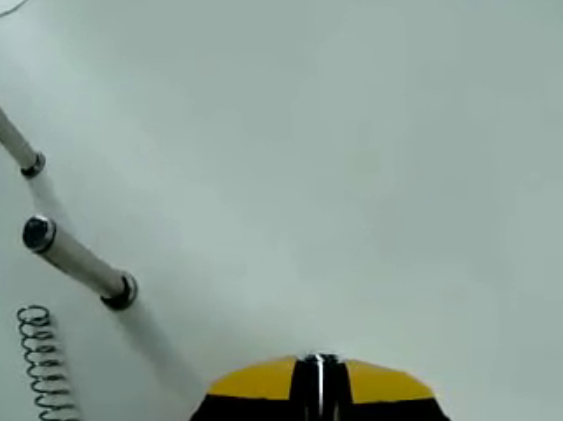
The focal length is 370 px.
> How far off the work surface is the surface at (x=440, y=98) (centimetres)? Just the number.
0
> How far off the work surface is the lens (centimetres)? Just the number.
14
